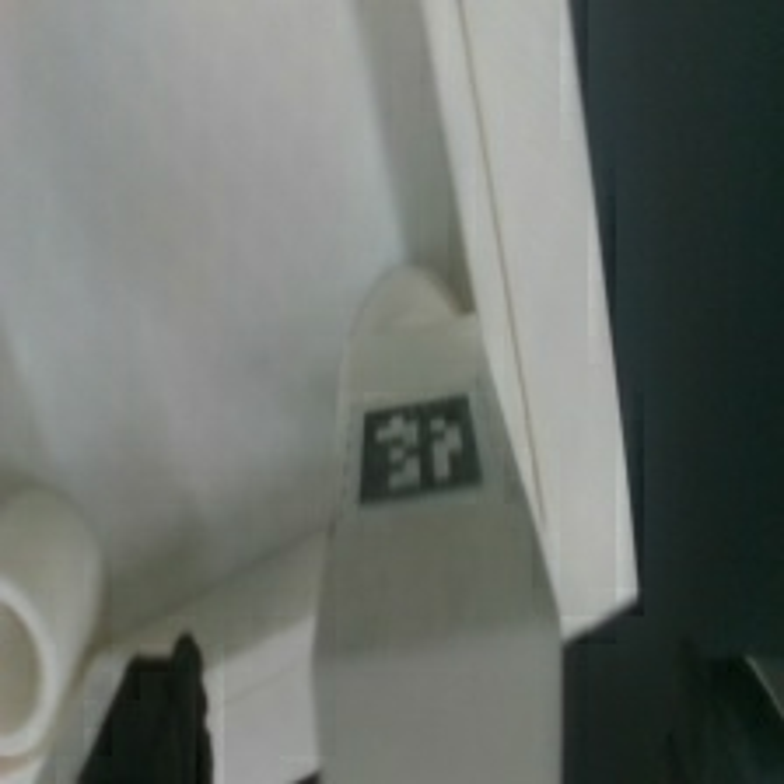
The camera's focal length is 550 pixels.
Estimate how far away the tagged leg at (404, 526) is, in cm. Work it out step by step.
Real size ≈ 2.9 cm
Edges: (334, 526), (533, 526)
Size in pixels = 533 - 334 = 199 px
Depth = focal length × real size / size in pixels = 550 × 2.9 / 199 = 8.0 cm
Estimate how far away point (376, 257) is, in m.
0.149
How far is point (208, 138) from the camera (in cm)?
14.2
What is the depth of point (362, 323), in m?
0.143
